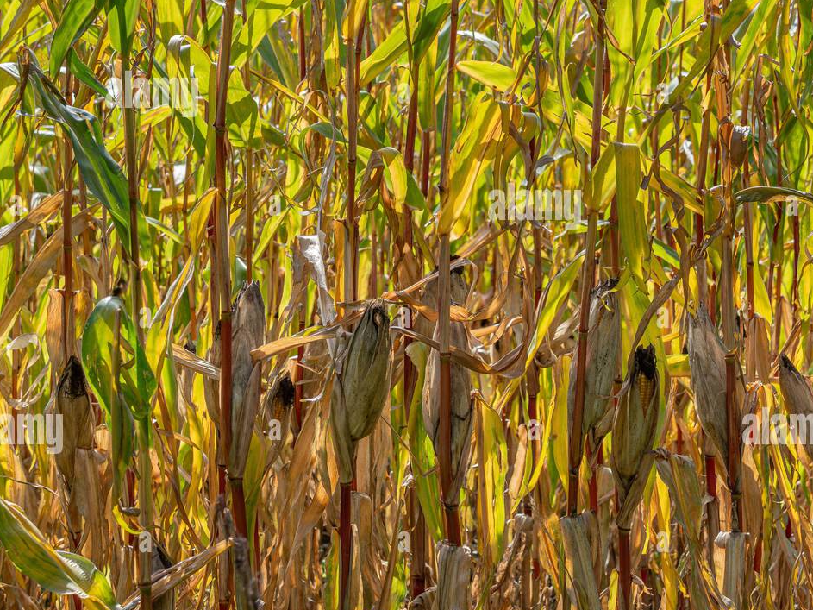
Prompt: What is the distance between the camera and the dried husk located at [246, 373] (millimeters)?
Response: Maybe 1750 millimeters.

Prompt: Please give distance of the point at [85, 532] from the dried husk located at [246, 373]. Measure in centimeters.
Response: Around 43.2 centimeters.

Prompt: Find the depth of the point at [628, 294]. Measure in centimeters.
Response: That's 176.9 centimeters.

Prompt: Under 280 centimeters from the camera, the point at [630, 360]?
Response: Yes.

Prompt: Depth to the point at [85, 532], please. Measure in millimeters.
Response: Estimated at 1970 millimeters.

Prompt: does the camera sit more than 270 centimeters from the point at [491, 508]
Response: No.

